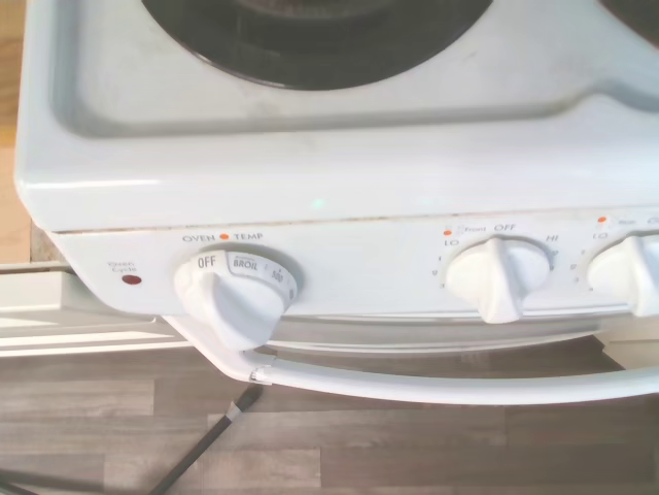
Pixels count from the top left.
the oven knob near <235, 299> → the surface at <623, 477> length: 110 cm.
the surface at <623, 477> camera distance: 115 cm.
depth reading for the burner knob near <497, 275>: 29 cm.
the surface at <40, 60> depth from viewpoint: 27 cm.
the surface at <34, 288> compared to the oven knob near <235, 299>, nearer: The oven knob near <235, 299>.
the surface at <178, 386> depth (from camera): 121 cm.
